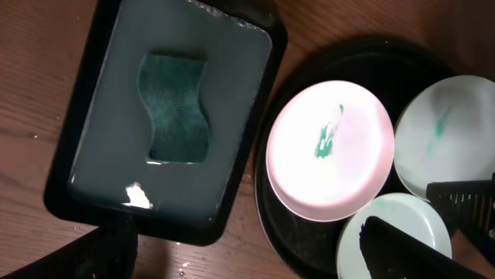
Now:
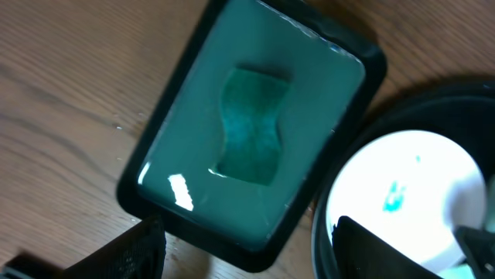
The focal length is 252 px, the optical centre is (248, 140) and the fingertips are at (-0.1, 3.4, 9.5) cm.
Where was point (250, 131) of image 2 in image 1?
[174, 113]
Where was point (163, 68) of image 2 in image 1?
[71, 66]
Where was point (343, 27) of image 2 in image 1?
[243, 2]
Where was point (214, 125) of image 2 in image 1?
[140, 114]
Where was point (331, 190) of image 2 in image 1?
[266, 154]
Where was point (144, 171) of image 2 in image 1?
[74, 175]
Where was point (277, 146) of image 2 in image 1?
[204, 123]
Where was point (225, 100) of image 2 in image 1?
[144, 88]
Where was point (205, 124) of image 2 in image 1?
[129, 115]
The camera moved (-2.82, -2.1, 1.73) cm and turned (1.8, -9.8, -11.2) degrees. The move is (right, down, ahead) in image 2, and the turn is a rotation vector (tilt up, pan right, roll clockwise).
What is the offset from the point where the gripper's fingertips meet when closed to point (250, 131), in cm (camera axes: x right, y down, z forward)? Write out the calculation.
In image 1: (174, 113)
Lens distortion: small
With the camera's turn undone = (174, 113) rotated by (-1.8, 9.8, 11.2) degrees = (224, 112)
Parallax in x = 224 − 250 = -26 px
Pixels from centre = 224 − 248 = -24 px
Depth = (focal length × move right − pixels from centre × move ahead) ÷ parallax = (252 × (-2.82) − (-24) × 1.73) ÷ (-26) = (-710.64 − (-41.52)) ÷ (-26) = -669.12 ÷ (-26) = 25.7 cm
Right of the camera = (x − centre x) × depth ÷ focal length = (250 − 248) × 25.7 ÷ 252 = 0.2 cm
Down from the camera = (y − centre y) × depth ÷ focal length = (131 − 140) × 25.7 ÷ 252 = -0.9 cm
From the fingertips = (right, down, depth) − fingertips = (0.2, -0.9, 25.7) − (-0.1, 3.4, 9.5) = (0.3, -4.3, 16.2) cm
Between the fingers? no
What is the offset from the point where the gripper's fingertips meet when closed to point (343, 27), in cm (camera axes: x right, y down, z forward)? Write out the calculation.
In image 1: (243, 2)
Lens distortion: small
With the camera's turn undone = (243, 2) rotated by (-1.8, 9.8, 11.2) degrees = (312, 15)
Parallax in x = 312 − 343 = -31 px
Pixels from centre = 312 − 248 = 64 px
Depth = (focal length × move right − pixels from centre × move ahead) ÷ parallax = (252 × (-2.82) − 64 × 1.73) ÷ (-31) = (-710.64 − 110.72) ÷ (-31) = -821.36 ÷ (-31) = 26.5 cm
Right of the camera = (x − centre x) × depth ÷ focal length = (343 − 248) × 26.5 ÷ 252 = 10.0 cm
Down from the camera = (y − centre y) × depth ÷ focal length = (27 − 140) × 26.5 ÷ 252 = -11.9 cm
From the fingertips = (right, down, depth) − fingertips = (10.0, -11.9, 26.5) − (-0.1, 3.4, 9.5) = (10.1, -15.3, 17.0) cm
Between the fingers? no
